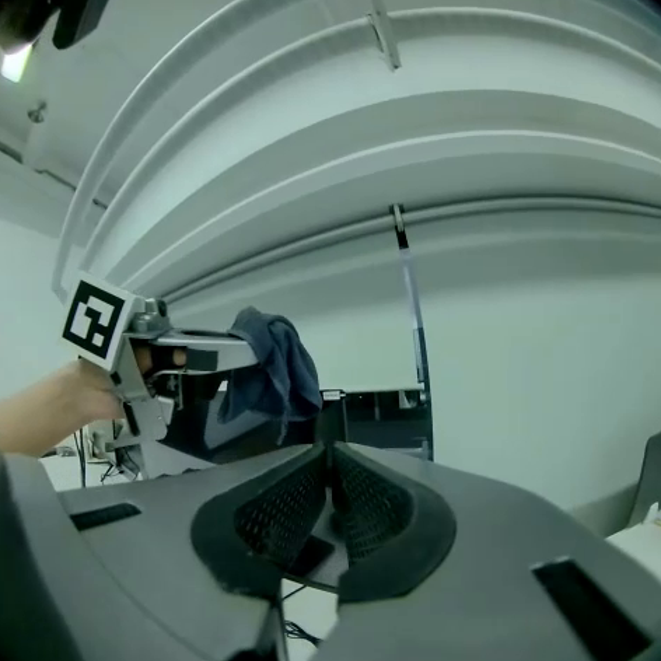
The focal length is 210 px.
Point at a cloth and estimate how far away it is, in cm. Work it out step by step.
Pixel: (280, 390)
Edges: (232, 371), (318, 381)
Apparent size = sqrt((318 - 232)**2 + (381 - 371)**2) = 87 px
Physical size ~ 9.7 cm
Depth = focal length * physical size / apparent size = 210 * 9.7 / 87 = 23.4 cm
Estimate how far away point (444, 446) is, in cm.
56.1
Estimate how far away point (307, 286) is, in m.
0.815
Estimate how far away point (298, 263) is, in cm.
84.6
